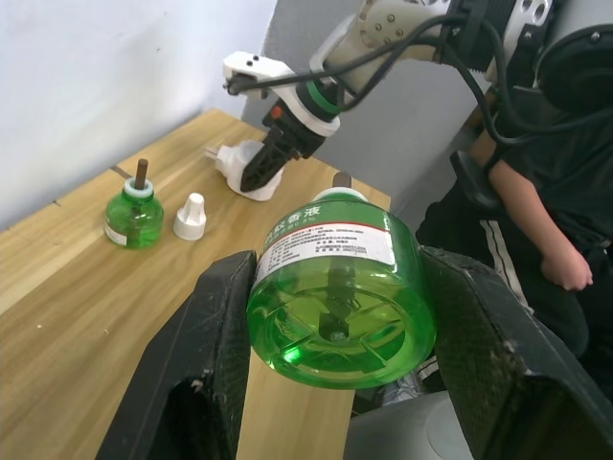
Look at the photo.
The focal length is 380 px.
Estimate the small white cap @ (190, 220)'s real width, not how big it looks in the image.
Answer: 1.0 in
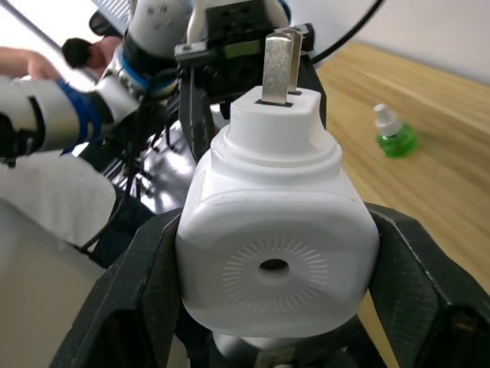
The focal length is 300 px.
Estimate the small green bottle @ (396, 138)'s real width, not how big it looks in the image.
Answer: 1.5 in
